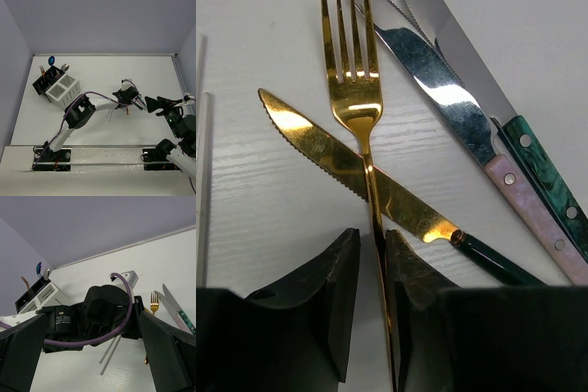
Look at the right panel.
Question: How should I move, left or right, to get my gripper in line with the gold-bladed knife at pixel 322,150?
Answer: left

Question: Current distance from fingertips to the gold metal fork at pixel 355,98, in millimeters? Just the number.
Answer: 63

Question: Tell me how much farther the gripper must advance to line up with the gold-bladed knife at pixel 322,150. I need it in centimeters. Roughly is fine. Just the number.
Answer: 3

